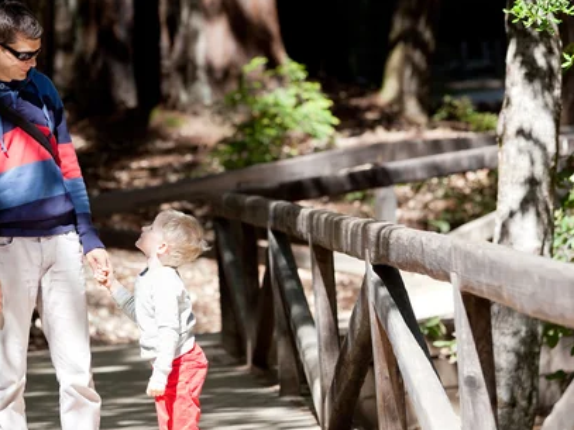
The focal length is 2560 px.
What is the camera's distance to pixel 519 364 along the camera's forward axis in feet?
40.5

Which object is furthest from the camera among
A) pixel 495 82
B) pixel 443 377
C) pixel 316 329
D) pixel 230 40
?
pixel 495 82

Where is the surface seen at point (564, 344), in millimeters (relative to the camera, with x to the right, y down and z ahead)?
(1774, 829, 16375)

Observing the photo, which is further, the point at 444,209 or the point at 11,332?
the point at 444,209

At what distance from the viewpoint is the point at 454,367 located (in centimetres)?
1531

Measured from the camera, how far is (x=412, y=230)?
9.06 metres

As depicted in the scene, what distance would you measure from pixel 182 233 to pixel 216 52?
22216 mm

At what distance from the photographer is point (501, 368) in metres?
12.4

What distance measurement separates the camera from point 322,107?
27.5 meters

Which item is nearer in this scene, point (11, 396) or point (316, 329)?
point (11, 396)

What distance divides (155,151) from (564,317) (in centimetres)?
2355

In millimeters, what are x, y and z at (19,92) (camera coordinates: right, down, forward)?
(-939, -430, 8971)

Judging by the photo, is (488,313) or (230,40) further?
(230,40)

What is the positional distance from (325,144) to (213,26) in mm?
3953

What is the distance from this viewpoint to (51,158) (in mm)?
8979

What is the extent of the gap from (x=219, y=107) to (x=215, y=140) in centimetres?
77

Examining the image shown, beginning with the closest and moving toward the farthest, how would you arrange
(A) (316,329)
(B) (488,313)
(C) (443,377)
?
(B) (488,313) < (A) (316,329) < (C) (443,377)

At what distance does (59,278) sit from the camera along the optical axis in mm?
9051

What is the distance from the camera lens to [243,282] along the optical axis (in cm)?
1555

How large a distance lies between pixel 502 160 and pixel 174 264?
379cm

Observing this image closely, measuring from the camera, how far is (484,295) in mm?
7583

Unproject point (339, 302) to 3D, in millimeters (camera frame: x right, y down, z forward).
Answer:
(431, 722, 21168)

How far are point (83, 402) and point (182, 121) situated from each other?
22021 millimetres
